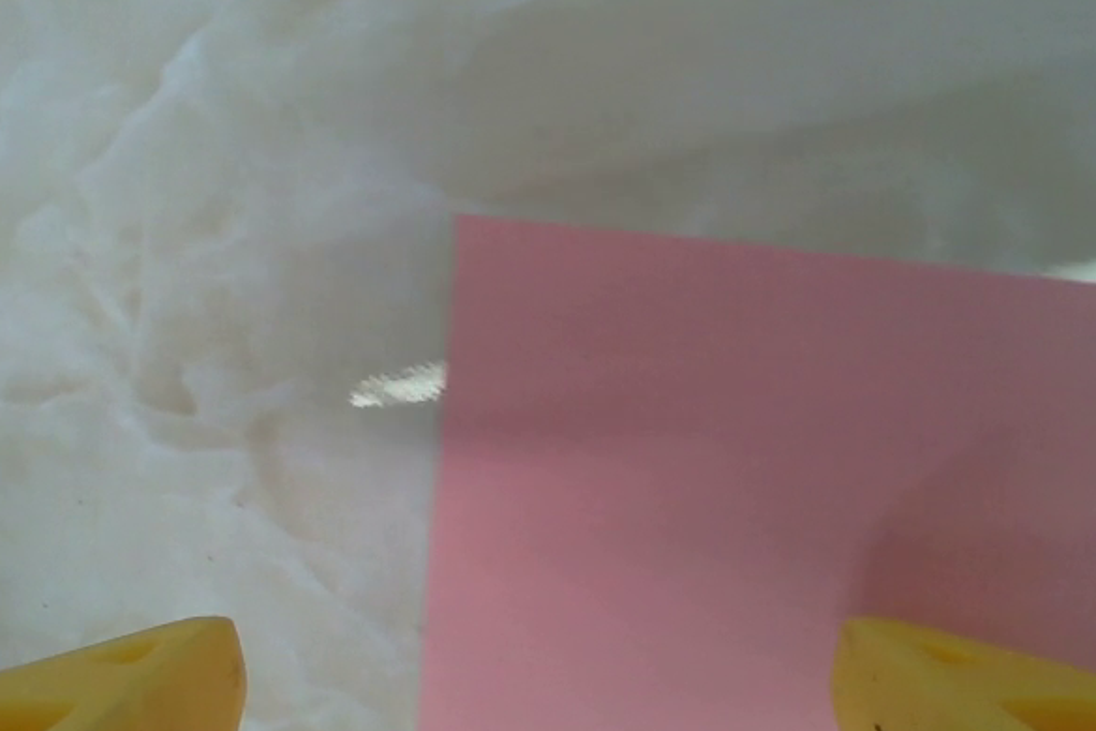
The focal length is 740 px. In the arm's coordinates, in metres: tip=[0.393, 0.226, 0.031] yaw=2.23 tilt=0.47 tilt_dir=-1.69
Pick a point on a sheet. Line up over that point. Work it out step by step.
Sheet: at (740, 537)
Going straight down, the gripper lands at: (585, 587)
Offset right in the image ~ 0.023 m
Offset up in the image ~ 0.010 m
Image right, in the arm's axes = (cos(yaw), sin(yaw)) = (cos(2.23), sin(2.23)) = (-0.612, 0.790)
Image up, in the arm's axes = (-sin(yaw), cos(yaw)) = (-0.790, -0.612)
Move = offset right * image right + offset up * image up = 0.023 * (-0.612, 0.790) + 0.010 * (-0.790, -0.612) = (-0.022, 0.012) m
Target = tip + move = (0.393, 0.226) + (-0.022, 0.012) = (0.371, 0.238) m
Length of the move = sqrt((-0.022)**2 + 0.012**2) = 0.025 m
Lined up already (within 0.02 m)? 0.025 >= 0.02, so no
